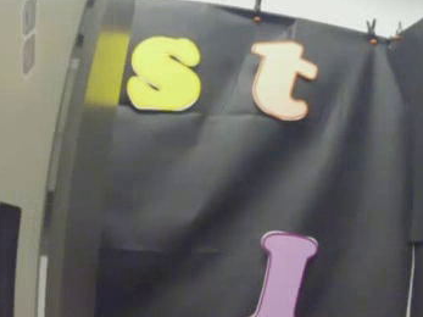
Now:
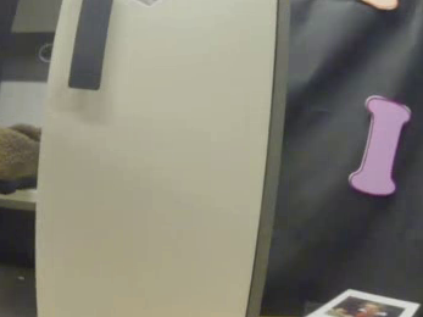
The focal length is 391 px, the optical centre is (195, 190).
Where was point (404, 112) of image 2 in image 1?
[309, 246]
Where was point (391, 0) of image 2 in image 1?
[300, 107]
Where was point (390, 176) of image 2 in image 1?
[292, 316]
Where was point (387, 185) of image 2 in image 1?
out of view
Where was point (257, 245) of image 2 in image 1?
out of view
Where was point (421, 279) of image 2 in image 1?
out of view
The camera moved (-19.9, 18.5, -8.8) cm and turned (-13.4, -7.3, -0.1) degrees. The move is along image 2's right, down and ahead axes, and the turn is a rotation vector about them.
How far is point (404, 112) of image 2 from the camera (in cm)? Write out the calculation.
Same point in image 1: (309, 246)
Lens distortion: too large to triangulate
Depth ≈ 93.7 cm
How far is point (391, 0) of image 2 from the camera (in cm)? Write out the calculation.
Same point in image 1: (300, 107)
Lens distortion: too large to triangulate
Depth ≈ 92.3 cm
